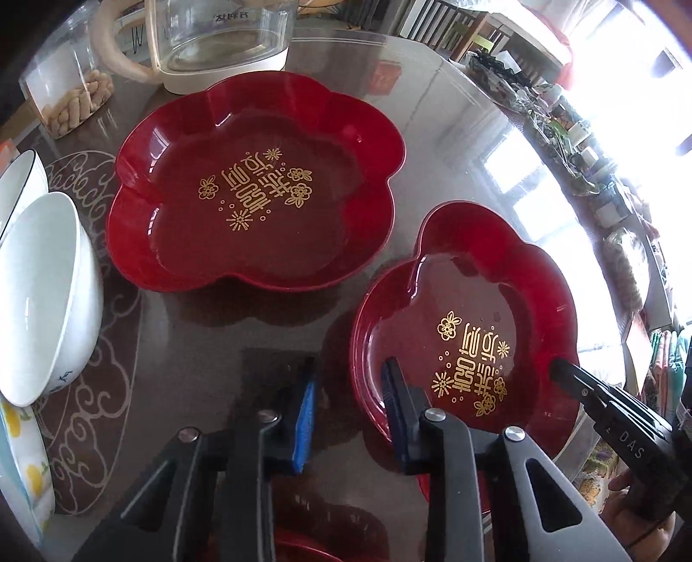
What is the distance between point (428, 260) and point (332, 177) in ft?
0.27

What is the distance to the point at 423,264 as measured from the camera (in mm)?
157

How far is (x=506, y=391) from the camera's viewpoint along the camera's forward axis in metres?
0.15

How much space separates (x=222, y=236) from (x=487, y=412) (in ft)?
0.63

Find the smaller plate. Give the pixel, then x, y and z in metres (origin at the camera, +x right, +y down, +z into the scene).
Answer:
[467,320], at (0.074, 0.015, 0.157)

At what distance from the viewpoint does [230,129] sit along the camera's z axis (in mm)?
150

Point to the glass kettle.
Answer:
[216, 39]

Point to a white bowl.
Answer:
(43, 293)

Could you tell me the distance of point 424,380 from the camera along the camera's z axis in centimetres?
13.9

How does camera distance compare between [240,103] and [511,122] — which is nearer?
[240,103]

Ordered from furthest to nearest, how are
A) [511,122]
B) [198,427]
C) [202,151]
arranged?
1. [511,122]
2. [202,151]
3. [198,427]

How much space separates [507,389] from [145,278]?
221 mm

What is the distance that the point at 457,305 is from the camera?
0.516 feet

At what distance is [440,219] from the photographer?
13.8 cm

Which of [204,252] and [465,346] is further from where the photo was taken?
[465,346]

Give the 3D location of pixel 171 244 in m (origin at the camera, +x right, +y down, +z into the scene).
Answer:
(-0.101, -0.030, 0.125)

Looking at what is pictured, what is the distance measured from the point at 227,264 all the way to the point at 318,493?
0.440ft

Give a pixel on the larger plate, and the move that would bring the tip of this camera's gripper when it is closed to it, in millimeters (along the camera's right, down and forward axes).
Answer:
(254, 181), offset (-60, -108, 19)

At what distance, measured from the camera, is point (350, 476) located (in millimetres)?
123

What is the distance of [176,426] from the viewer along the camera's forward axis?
0.11 metres

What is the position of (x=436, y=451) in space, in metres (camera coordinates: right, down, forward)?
(0.025, 0.044, 0.065)
